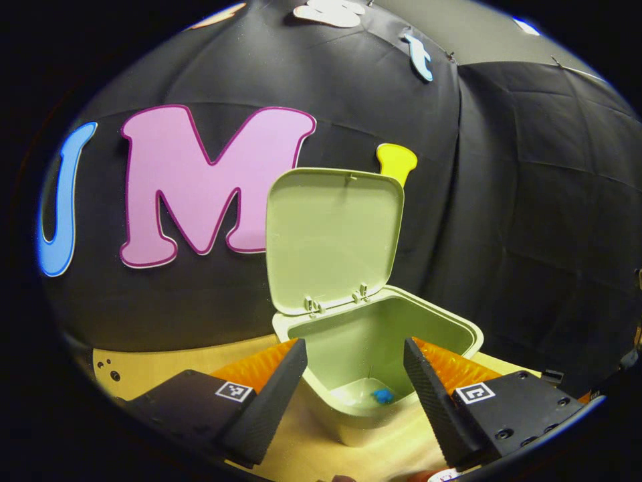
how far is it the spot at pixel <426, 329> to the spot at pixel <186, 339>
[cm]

approx 50.9 centimeters

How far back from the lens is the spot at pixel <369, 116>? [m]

The depth is 0.421 meters.

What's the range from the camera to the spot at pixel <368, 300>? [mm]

Depth: 296 millimeters.

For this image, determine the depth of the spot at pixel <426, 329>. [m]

Roughly 0.252 meters.

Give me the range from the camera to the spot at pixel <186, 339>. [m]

0.385 meters from the camera.

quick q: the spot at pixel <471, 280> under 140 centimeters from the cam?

Yes.

